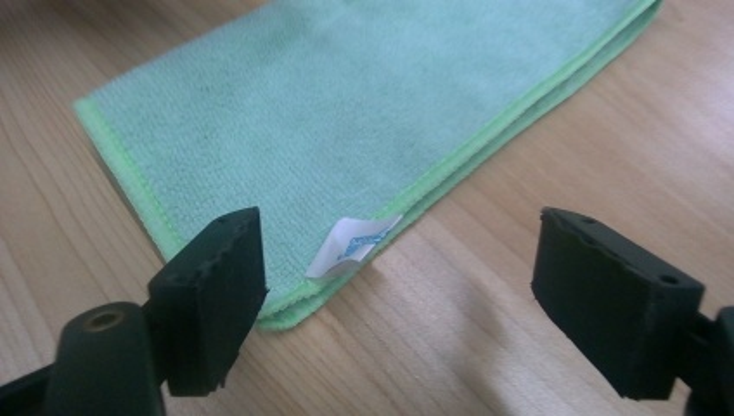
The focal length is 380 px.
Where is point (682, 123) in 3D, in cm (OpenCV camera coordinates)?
(13.5, -3.6, 16.0)

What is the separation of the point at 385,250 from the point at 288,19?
119 millimetres

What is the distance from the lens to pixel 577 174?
14.8 centimetres

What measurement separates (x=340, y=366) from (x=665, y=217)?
13.1 centimetres

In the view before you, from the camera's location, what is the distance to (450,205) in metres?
0.142

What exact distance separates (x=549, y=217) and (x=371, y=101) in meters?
0.092

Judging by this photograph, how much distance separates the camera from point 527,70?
0.543 feet

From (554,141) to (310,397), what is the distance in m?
0.134

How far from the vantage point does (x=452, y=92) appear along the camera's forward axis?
159mm

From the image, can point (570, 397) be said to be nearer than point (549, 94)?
Yes

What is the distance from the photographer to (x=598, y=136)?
157 millimetres

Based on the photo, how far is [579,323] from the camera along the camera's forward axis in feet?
0.265

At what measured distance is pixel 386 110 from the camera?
0.509ft

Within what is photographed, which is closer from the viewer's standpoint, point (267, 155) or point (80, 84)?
point (267, 155)

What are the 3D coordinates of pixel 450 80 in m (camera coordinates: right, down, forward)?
(0.036, -0.054, 0.161)

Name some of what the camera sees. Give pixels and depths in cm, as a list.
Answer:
- small white label [350, 245]: 12.2 cm
- cloth [347, 111]: 15.5 cm

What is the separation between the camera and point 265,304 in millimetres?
117

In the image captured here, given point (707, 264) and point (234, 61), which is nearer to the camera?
point (707, 264)
